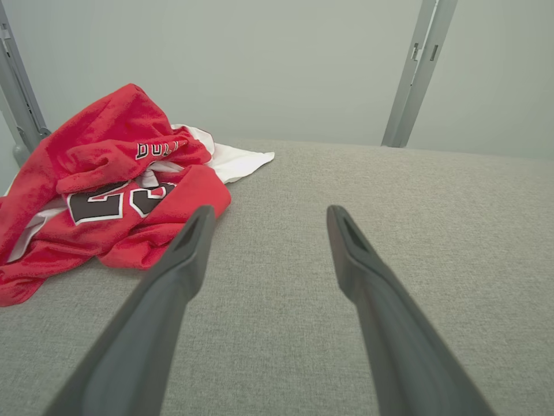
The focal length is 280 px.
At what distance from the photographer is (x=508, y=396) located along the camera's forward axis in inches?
7.57

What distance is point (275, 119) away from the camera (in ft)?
2.463

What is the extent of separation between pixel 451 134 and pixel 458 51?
0.700 feet

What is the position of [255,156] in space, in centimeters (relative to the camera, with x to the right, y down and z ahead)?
(-3.0, -7.3, 39.7)

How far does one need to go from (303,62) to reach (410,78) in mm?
266

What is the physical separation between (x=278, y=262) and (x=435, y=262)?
14.7 cm

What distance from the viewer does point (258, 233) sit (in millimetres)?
283

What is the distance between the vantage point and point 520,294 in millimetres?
249

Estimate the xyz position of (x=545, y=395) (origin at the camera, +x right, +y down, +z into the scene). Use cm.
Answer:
(18.4, 12.9, 19.3)

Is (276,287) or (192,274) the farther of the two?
(276,287)

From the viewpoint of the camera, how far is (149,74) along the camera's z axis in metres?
0.677

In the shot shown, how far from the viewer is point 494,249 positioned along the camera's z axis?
0.288 metres

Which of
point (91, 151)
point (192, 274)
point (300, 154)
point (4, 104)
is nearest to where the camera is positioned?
point (192, 274)

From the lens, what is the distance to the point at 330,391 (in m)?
0.188

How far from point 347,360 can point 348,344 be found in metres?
0.011

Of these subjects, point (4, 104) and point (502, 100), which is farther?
point (502, 100)

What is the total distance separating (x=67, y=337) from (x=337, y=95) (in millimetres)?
712

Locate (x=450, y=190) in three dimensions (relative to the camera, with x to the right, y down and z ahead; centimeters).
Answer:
(22.4, -2.2, 37.1)

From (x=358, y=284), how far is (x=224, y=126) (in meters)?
0.744

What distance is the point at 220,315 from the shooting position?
21.7 cm

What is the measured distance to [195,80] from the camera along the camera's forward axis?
0.687 metres

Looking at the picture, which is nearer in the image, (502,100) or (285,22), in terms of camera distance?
(285,22)

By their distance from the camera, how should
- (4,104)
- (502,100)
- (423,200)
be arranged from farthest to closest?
(502,100) → (4,104) → (423,200)
